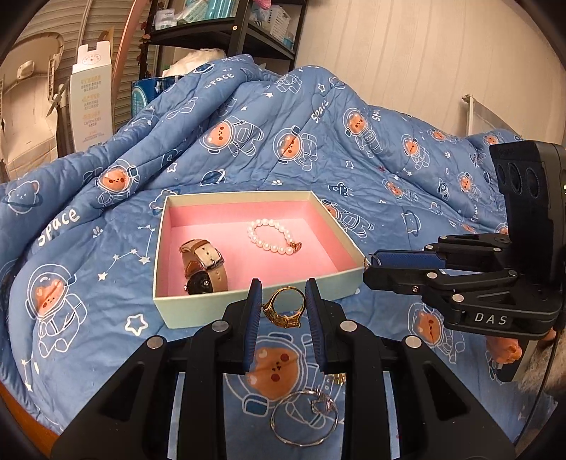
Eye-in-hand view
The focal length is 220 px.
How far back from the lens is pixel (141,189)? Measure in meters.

roughly 0.309 m

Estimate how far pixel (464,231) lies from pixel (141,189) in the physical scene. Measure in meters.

roughly 0.676 m

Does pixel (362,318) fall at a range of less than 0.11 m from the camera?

no

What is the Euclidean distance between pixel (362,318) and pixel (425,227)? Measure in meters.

roughly 0.273 m

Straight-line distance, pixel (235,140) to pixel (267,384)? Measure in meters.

roughly 0.357 m

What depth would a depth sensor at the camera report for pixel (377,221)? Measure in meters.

roughly 0.363 m

